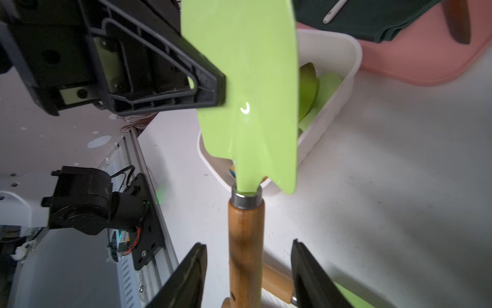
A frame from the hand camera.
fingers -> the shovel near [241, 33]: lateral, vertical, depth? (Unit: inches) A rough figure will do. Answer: The fingertips need to go 0 inches left, 4 inches up and 1 inch forward.
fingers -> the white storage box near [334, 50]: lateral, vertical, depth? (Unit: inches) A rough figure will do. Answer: The fingertips need to go 5 inches right, 4 inches up and 9 inches forward.
